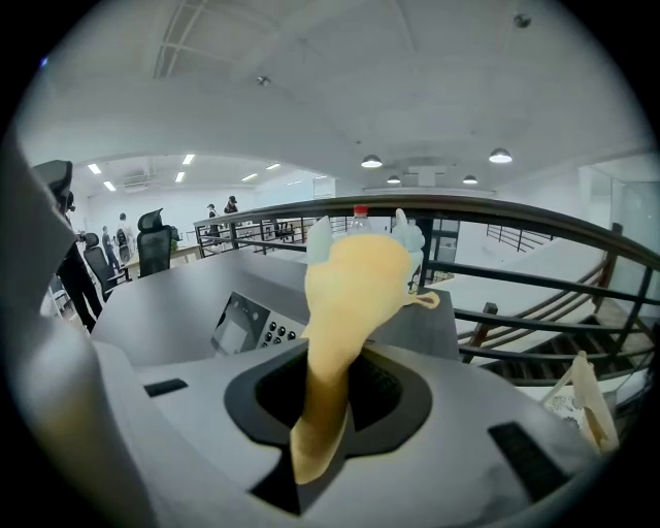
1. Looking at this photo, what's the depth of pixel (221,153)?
roughly 2.050 m
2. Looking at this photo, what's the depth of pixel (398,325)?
roughly 0.285 m
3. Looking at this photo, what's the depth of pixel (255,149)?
roughly 2.482 m
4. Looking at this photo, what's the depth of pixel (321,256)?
roughly 0.368 m
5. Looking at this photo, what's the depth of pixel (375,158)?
roughly 3.220 m
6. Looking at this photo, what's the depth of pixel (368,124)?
roughly 3.173 m
